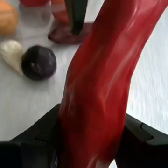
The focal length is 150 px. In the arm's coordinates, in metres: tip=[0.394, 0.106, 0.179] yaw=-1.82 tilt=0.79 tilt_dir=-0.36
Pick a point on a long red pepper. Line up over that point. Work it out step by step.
Long red pepper: pixel (98, 88)
Where the gripper would land: (84, 110)
Error right in the picture ≈ -0.004 m
Error up in the picture ≈ -0.003 m
Picture right, in the arm's axes = (cos(yaw), sin(yaw)) = (cos(-1.82), sin(-1.82)) = (-0.247, -0.969)
Picture up, in the arm's axes = (-sin(yaw), cos(yaw)) = (0.969, -0.247)
Move = error right · picture right + error up · picture up = -0.004 · (-0.247, -0.969) + (-0.003) · (0.969, -0.247) = (-0.002, 0.005) m
Target = tip + move = (0.394, 0.106) + (-0.002, 0.005) = (0.392, 0.111) m
Distance to move = √((-0.002)² + 0.005²) = 0.005 m
Lined up before moving (within 0.02 m)? 0.005 < 0.02, so yes
